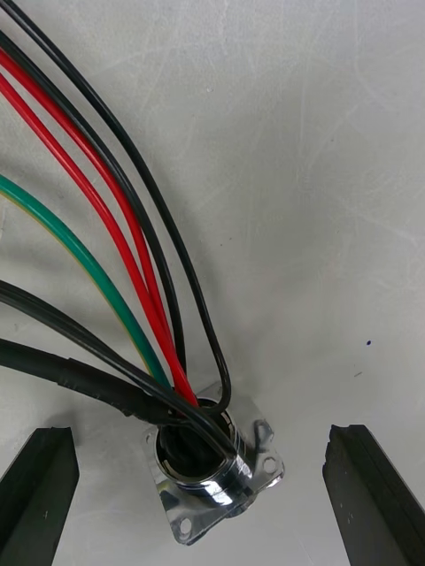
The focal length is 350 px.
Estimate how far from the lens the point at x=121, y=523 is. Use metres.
0.120 metres, roughly.
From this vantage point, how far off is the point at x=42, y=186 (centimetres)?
It's about 8.0 centimetres away.
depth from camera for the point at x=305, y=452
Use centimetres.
It's roughly 13.2 centimetres from the lens.
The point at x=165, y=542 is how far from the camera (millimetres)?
It's about 129 millimetres away.
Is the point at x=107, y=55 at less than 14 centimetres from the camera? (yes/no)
yes
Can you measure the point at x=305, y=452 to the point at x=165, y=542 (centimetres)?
I'd say 6.2 centimetres.
